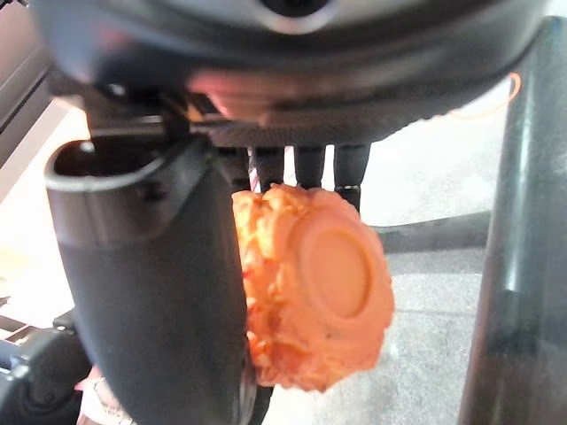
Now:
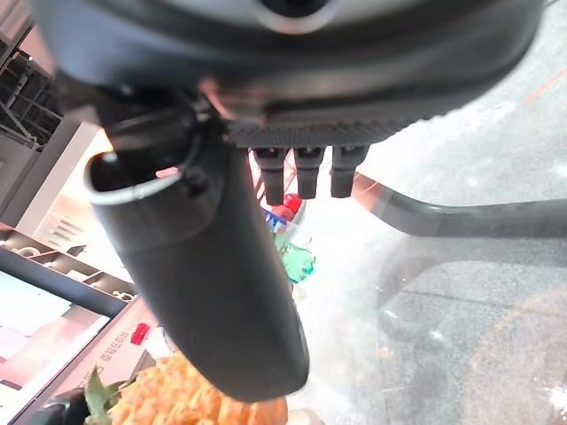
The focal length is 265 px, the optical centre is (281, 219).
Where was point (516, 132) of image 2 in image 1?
[430, 160]
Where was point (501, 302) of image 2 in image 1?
[435, 309]
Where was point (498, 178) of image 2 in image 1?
[419, 199]
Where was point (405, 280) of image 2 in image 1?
hidden
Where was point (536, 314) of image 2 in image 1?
[463, 317]
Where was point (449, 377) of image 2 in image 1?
[400, 388]
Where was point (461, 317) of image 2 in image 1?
[403, 327]
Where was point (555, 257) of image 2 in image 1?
[472, 264]
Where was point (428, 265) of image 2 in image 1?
hidden
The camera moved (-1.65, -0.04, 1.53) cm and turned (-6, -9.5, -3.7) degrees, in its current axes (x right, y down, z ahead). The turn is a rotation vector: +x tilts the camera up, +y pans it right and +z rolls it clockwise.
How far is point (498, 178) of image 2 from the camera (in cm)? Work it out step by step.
In image 1: (419, 199)
Lens distortion: small
With the camera's turn undone = (419, 199) rotated by (6, 9.5, 3.7) degrees = (485, 179)
Shift in x = 485 - 498 = -13 px
Pixels from centre = 485 - 281 = 204 px
Depth = (focal length * move right - pixels from centre * move ahead) / shift = (265 * (-1.65) - 204 * 1.53) / (-13) = (-437.25 - 312.12) / (-13) = -749.37 / (-13) = 57.6 cm
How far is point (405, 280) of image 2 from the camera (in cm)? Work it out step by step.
In image 1: hidden, so can't triangulate
Estimated depth ~ 68.3 cm
